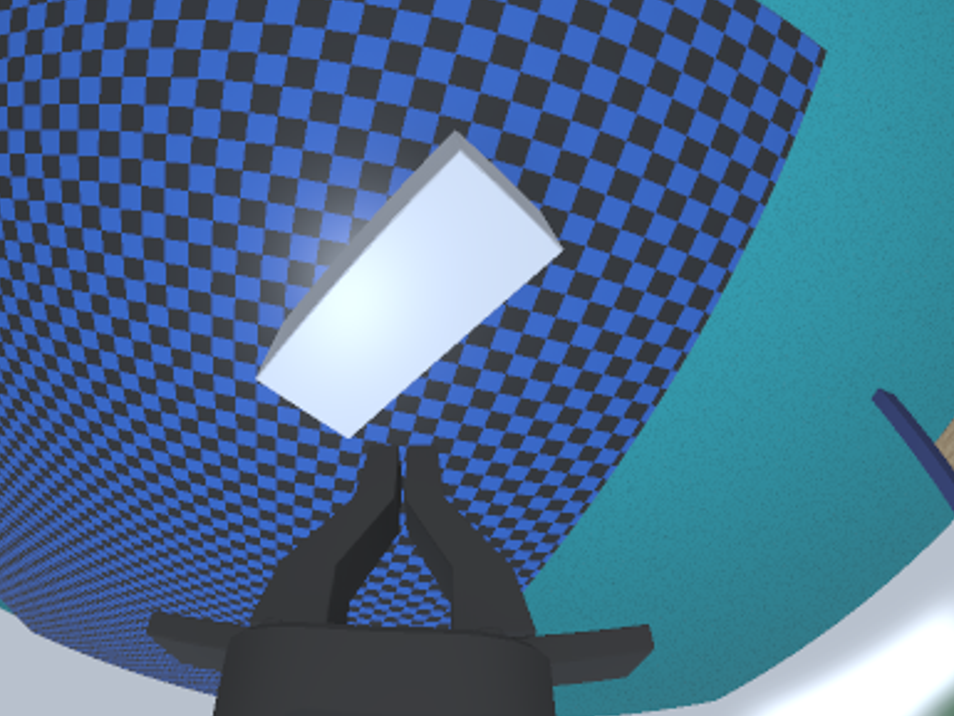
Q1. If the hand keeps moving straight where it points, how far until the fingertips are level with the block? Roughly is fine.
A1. about 69mm

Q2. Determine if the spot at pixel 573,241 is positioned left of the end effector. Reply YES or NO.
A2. NO

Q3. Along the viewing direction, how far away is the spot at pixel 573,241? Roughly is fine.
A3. about 207mm

